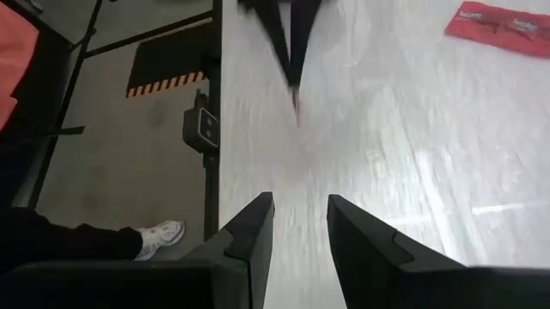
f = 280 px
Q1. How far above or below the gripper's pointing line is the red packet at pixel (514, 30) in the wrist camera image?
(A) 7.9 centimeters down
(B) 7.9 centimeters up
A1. (B)

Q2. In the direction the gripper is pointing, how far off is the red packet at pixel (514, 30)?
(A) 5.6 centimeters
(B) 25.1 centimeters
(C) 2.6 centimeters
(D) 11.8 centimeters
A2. (B)

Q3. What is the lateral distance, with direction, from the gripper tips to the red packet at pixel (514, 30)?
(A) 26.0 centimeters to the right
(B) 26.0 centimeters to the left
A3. (A)

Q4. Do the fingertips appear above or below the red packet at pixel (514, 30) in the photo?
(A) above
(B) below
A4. (B)

